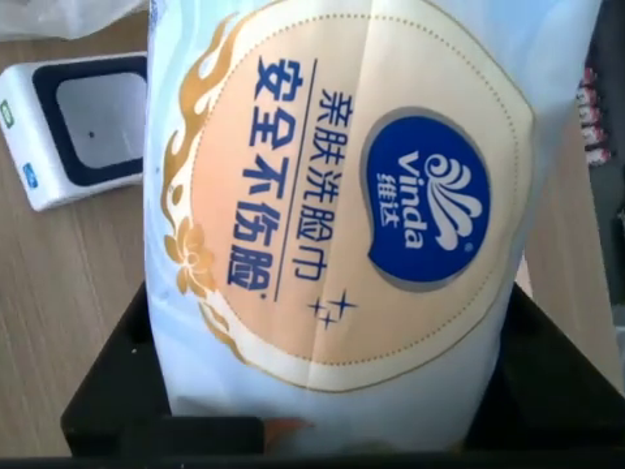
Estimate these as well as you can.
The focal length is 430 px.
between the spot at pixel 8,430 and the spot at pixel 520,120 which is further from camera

the spot at pixel 8,430

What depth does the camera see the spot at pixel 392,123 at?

roughly 6.2 centimeters

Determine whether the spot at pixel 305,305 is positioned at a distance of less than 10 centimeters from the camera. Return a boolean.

true

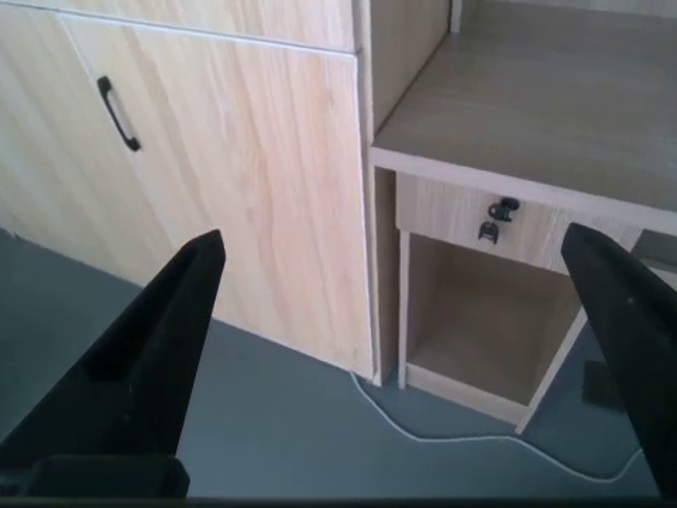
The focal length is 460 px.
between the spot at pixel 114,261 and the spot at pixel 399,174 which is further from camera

the spot at pixel 114,261

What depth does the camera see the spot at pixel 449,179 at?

roughly 54.5 centimeters

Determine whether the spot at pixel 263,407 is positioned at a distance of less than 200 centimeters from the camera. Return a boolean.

true

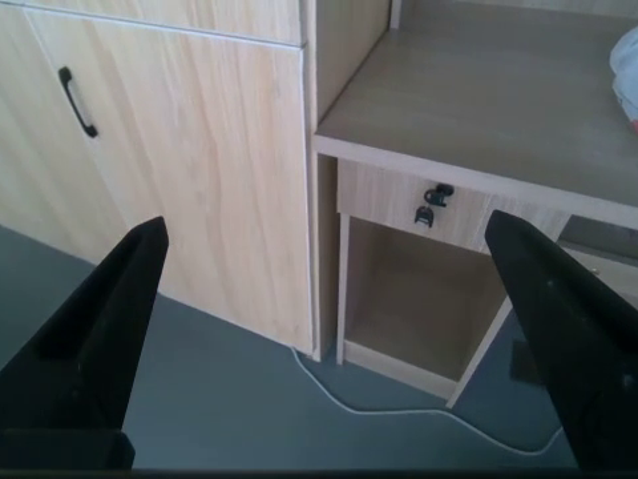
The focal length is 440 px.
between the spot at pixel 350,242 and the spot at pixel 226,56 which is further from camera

the spot at pixel 350,242

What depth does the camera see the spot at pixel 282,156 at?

roughly 61.5 centimeters

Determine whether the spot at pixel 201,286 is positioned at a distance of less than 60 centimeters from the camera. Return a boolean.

false

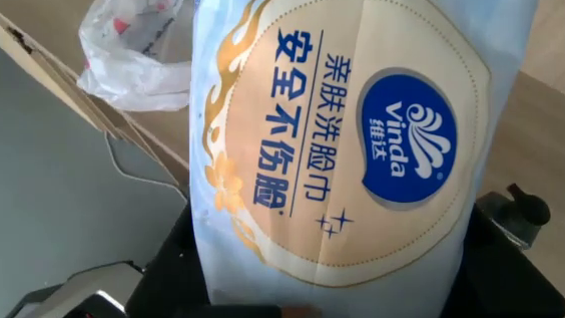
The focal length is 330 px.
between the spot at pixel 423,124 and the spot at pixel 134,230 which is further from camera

the spot at pixel 134,230

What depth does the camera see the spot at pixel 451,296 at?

roughly 7.6 centimeters

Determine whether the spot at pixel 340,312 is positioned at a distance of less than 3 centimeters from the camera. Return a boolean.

false

